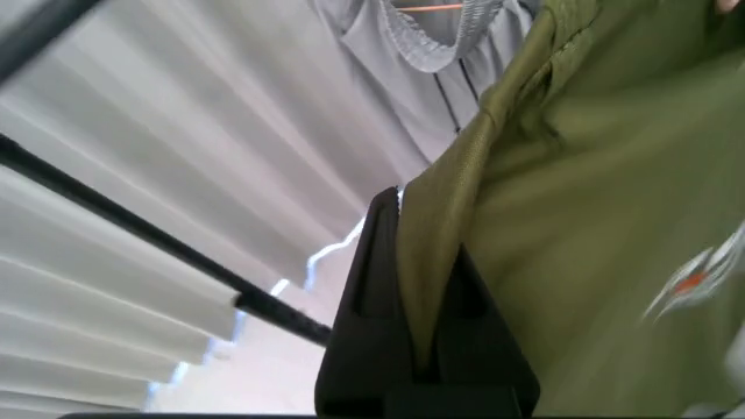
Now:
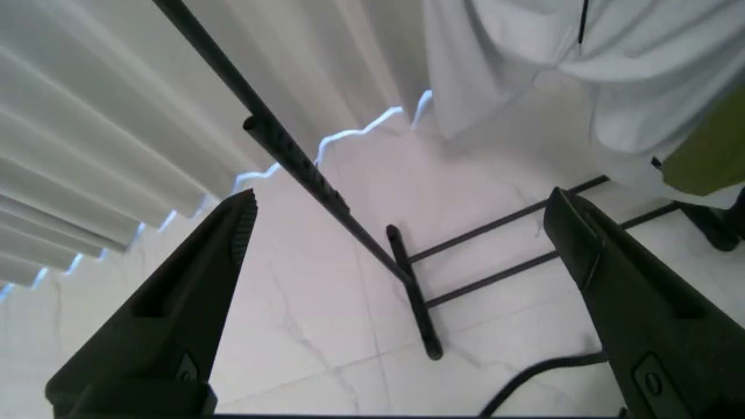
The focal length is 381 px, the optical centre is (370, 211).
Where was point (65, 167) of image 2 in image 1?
[73, 349]
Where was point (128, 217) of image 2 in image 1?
[138, 380]
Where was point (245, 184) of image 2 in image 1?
[246, 318]
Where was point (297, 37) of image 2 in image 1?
[267, 184]
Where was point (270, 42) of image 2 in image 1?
[244, 194]
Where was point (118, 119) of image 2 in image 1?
[119, 293]
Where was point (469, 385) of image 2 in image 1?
out of view
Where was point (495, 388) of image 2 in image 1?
out of view
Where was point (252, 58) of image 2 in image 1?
[231, 211]
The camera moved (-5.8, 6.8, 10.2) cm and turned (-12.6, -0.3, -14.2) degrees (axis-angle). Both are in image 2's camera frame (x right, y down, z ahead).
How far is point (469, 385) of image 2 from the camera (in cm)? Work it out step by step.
Match in image 1: out of view, so can't triangulate
Depth by eye ~ 93.1 cm
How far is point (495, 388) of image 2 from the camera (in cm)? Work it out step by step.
Match in image 1: out of view, so can't triangulate
Depth by eye ~ 90.9 cm
